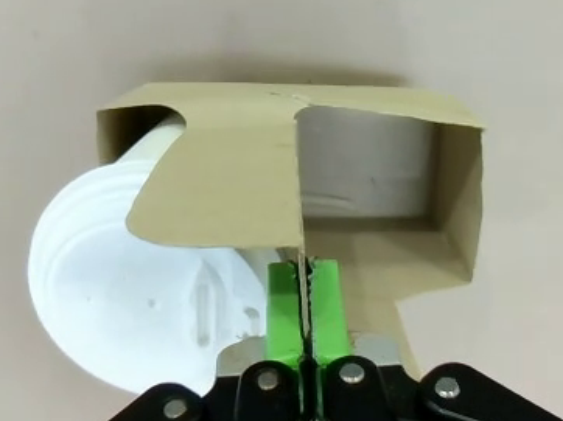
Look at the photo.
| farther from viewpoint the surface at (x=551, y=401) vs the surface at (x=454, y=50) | surface at (x=551, y=401) |
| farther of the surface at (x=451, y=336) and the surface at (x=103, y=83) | surface at (x=451, y=336) |
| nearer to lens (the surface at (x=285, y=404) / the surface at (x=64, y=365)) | surface at (x=285, y=404) |
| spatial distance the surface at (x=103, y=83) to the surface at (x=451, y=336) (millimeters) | 323 |
